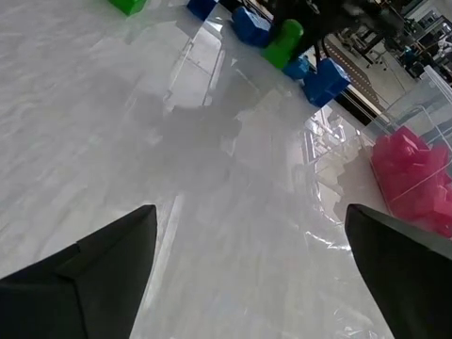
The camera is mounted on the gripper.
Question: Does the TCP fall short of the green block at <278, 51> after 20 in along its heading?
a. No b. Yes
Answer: a. No

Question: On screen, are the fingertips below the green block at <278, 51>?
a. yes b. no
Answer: a. yes

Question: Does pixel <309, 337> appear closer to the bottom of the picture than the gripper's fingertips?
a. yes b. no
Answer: a. yes

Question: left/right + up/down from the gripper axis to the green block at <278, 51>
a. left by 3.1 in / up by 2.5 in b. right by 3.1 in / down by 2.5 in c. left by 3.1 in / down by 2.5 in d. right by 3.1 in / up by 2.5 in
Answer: d. right by 3.1 in / up by 2.5 in

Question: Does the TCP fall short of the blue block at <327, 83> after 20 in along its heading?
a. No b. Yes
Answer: a. No

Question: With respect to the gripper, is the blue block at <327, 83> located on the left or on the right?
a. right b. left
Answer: a. right

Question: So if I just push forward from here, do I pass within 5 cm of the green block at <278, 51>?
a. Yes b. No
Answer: b. No

